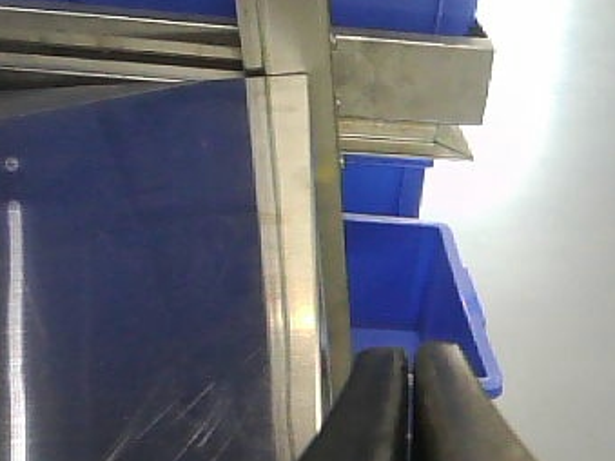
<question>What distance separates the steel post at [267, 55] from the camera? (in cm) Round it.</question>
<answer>65 cm</answer>
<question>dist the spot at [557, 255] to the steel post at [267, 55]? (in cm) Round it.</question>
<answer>129 cm</answer>
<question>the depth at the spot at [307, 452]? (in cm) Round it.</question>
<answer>9 cm</answer>
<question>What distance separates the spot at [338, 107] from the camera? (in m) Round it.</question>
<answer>0.71 m</answer>
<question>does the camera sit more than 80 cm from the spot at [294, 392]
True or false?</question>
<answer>false</answer>
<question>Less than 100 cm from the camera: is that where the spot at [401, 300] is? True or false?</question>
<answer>false</answer>
